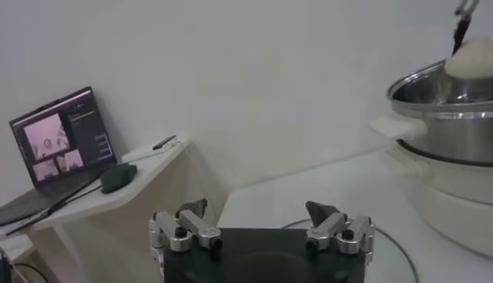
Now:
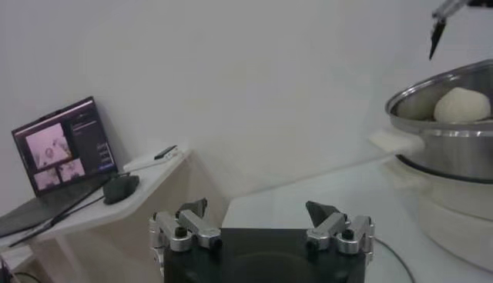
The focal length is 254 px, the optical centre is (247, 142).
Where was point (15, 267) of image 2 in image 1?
[15, 258]
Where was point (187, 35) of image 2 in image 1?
[185, 23]
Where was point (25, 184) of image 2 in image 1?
[24, 176]
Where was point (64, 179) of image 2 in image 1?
[62, 170]
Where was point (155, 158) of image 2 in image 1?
[153, 148]
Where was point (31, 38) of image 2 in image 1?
[27, 27]
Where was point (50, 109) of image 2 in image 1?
[48, 100]
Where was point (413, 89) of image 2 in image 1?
[416, 75]
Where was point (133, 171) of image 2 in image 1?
[131, 161]
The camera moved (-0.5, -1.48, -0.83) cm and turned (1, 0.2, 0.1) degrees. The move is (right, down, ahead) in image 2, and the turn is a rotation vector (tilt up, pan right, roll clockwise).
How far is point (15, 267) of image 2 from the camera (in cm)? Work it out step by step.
Match in image 1: (15, 258)
Lens distortion: small
Without the rotation = (15, 258) rotated by (-1, -0.2, -0.1) degrees = (12, 264)
Parallax in x = 12 - 15 = -3 px, too small to triangulate
Depth by eye ~ 102.0 cm
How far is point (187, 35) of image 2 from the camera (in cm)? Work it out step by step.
Match in image 1: (185, 23)
Lens distortion: small
Without the rotation = (185, 23) rotated by (-1, -0.2, -0.1) degrees = (184, 28)
Parallax in y = 28 - 35 = -7 px, too small to triangulate
Depth by eye ~ 69.3 cm
